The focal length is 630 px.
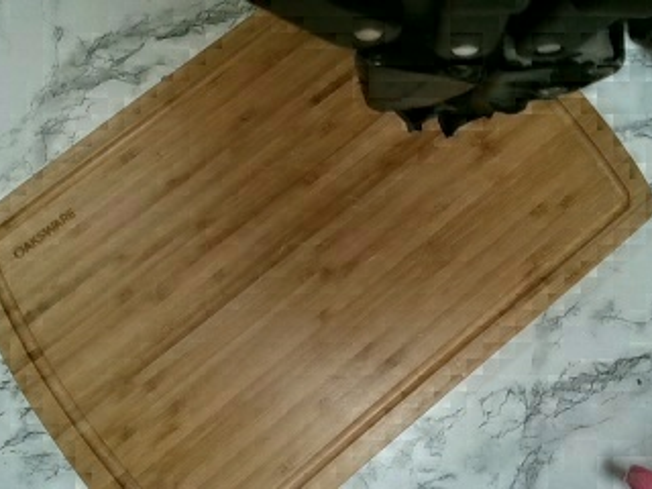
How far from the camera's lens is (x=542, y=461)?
1.349 feet

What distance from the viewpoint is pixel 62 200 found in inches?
17.35

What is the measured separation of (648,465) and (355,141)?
0.944 feet

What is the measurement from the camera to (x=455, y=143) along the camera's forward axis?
438 millimetres

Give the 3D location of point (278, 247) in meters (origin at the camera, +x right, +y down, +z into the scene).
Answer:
(-0.033, 0.002, 0.427)

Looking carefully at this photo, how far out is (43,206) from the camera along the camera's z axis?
440 millimetres

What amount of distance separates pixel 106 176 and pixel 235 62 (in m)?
0.124

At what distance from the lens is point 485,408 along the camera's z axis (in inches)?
16.44

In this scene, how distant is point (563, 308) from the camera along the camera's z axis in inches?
16.94

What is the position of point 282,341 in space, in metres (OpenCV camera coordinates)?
(-0.029, 0.064, 0.413)

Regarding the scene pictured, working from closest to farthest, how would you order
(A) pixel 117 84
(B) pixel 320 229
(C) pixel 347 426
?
(C) pixel 347 426, (B) pixel 320 229, (A) pixel 117 84

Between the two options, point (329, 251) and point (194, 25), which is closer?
point (329, 251)

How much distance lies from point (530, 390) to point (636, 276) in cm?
10.8

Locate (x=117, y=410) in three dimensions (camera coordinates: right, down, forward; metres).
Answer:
(-0.135, 0.108, 0.409)

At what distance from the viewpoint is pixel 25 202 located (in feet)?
1.451

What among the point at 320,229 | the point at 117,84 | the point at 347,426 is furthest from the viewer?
the point at 117,84

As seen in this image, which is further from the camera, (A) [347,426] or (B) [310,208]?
(B) [310,208]

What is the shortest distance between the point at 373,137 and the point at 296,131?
0.180ft

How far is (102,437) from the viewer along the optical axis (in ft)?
1.331

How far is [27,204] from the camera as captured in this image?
1.450 feet

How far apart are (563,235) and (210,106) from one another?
261 millimetres

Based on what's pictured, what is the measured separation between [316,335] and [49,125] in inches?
10.11

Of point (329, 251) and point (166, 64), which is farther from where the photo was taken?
point (166, 64)
